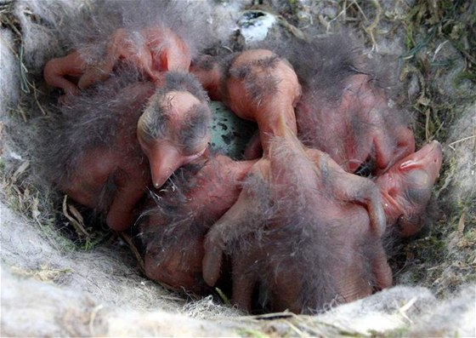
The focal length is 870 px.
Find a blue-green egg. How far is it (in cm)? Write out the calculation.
Position in the image: (229, 131)
Endpoints: (214, 101), (241, 158)
Size in the image = √((241 − 214)² + (158 − 101)²) = 63 px
Actual size ≈ 3.7 cm
Depth = focal length × actual size ÷ size in the image = 870 × 3.7 ÷ 63 = 51.1 cm
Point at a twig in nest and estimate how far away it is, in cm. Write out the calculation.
Position in the image: (75, 218)
Endpoints: (63, 199), (87, 237)
Size in the image = √((87 − 63)² + (237 − 199)²) = 45 px
Actual size ≈ 2.6 cm
Depth = focal length × actual size ÷ size in the image = 870 × 2.6 ÷ 45 = 50.3 cm
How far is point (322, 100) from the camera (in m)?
0.489
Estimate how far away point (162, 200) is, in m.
0.466
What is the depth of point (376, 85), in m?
0.504
